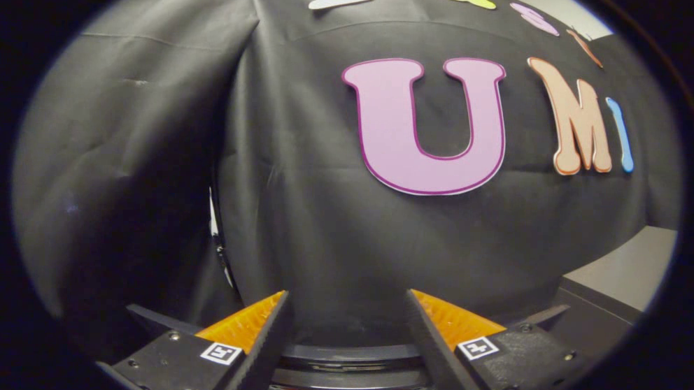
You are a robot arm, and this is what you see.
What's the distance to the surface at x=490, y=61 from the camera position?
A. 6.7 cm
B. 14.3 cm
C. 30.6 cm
C. 30.6 cm
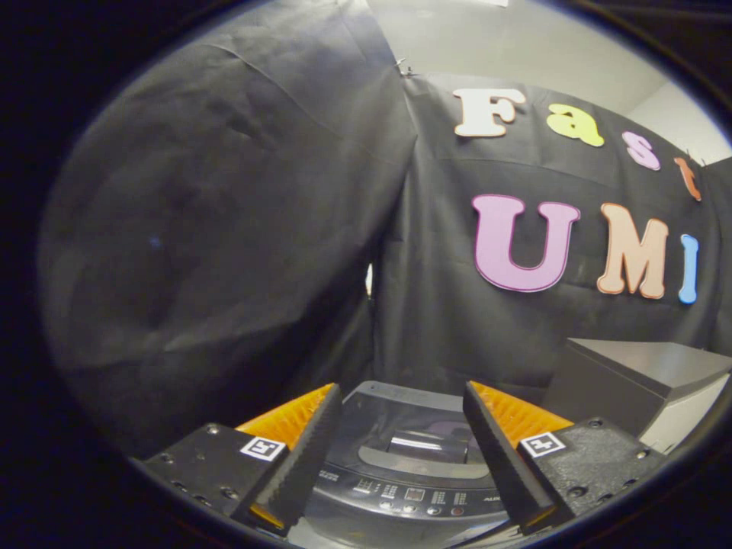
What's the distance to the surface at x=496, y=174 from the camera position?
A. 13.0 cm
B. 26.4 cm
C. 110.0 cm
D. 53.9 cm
D. 53.9 cm
